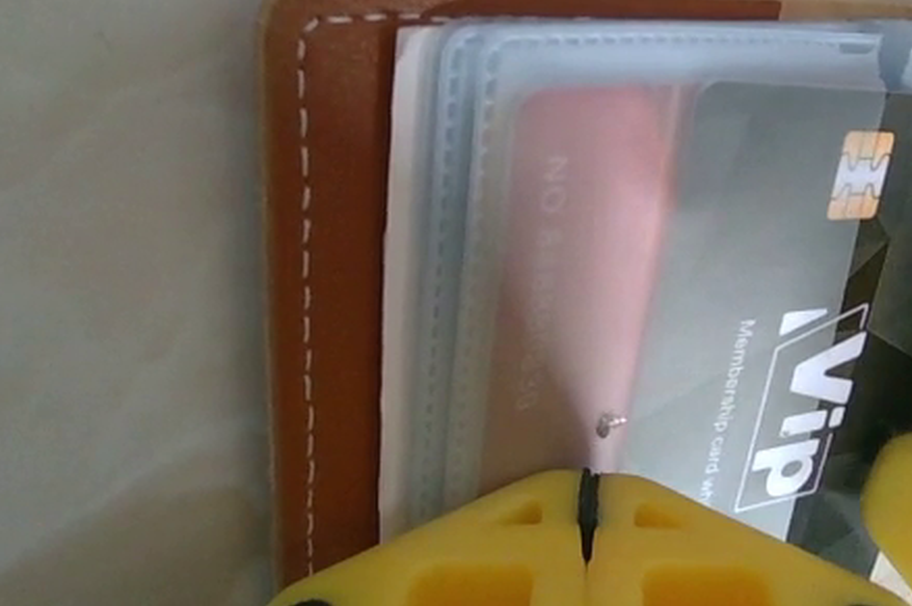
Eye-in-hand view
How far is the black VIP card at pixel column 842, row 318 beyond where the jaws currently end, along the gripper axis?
0.021 m from the fingertips.
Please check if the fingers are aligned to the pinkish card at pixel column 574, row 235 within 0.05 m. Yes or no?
Yes.
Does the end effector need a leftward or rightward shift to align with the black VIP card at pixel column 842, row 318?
For the black VIP card at pixel column 842, row 318, it's right.
